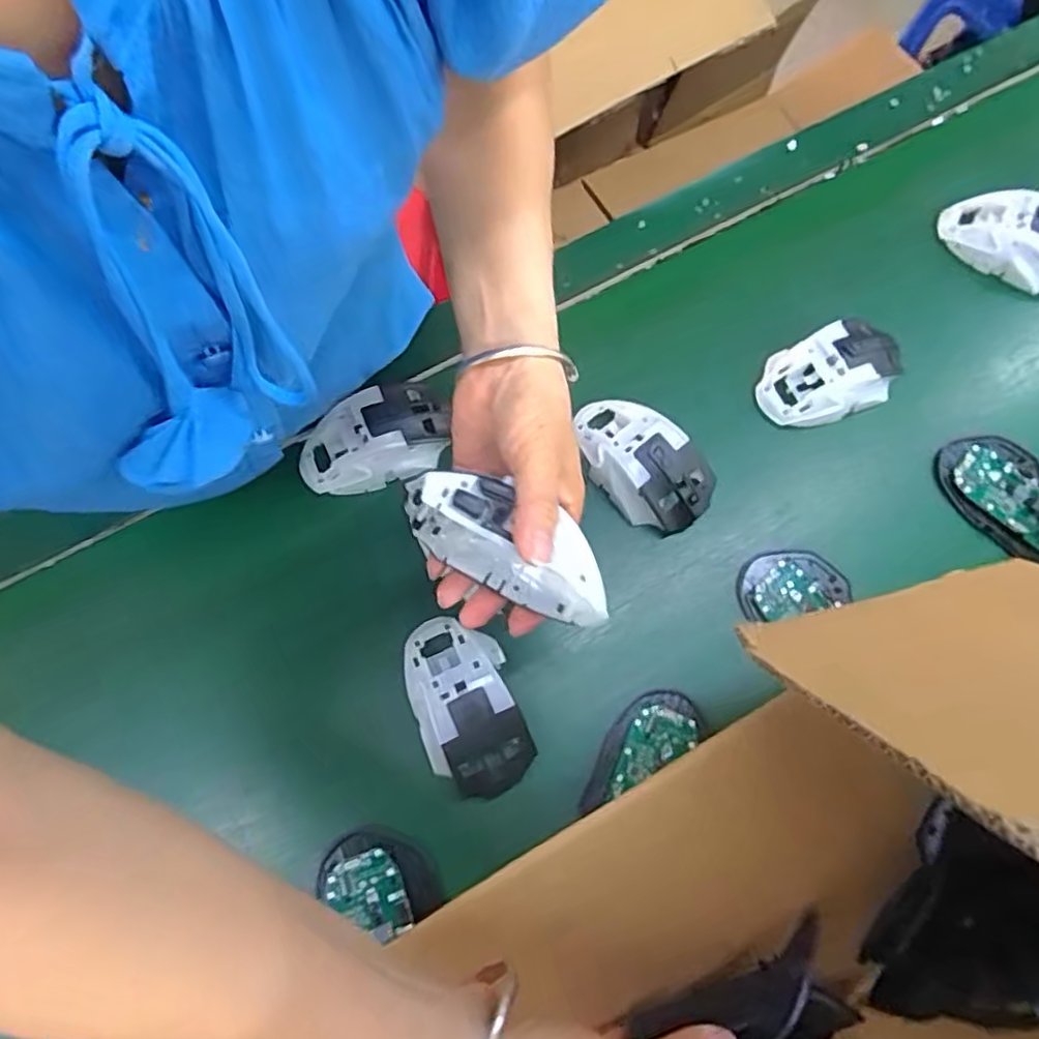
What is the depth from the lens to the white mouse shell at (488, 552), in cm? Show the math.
Opposite edges: (405, 486), (606, 593)
Physical size across the view ≈ 11.5 cm
Apparent size = √((606 − 405)² + (593 − 486)²) = 228 px
Focal length ≈ 670 px
Distance = focal length × physical size / apparent size = 670 × 11.5 / 228 = 33.8 cm
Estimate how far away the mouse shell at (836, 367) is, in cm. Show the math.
Opposite edges: (755, 403), (897, 347)
Physical size across the view ≈ 11.7 cm
Apparent size = √((897 − 755)² + (403 − 347)²) = 153 px
Distance = focal length × physical size / apparent size = 670 × 11.7 / 153 = 51.2 cm
